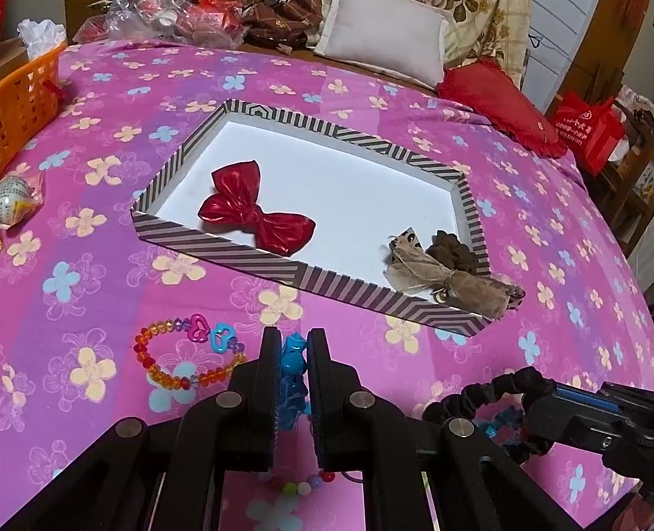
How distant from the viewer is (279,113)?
0.375 m

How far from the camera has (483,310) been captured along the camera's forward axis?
0.846ft

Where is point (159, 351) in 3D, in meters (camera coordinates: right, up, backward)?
(-0.119, -0.063, -0.205)

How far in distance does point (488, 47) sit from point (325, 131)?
94.2 centimetres

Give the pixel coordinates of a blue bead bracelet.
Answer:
(294, 370)

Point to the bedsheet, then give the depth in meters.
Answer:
(33, 286), 0.193 meters

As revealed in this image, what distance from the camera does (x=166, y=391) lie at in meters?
0.190

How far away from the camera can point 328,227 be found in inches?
12.55

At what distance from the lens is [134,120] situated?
0.357 meters

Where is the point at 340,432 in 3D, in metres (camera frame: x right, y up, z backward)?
(0.004, -0.040, -0.071)

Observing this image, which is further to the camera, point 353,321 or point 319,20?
point 319,20

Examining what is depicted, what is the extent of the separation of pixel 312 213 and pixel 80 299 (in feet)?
0.765

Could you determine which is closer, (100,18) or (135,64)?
(135,64)

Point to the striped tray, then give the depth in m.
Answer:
[243, 250], 0.237 m

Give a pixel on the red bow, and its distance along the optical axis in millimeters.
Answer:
(256, 216), 275 millimeters

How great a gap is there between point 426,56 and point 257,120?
741mm

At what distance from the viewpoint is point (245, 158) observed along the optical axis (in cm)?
35.0

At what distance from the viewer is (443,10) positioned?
81.1 centimetres

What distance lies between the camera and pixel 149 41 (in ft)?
1.764

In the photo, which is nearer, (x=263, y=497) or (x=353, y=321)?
(x=263, y=497)

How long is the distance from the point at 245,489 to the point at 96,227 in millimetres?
258
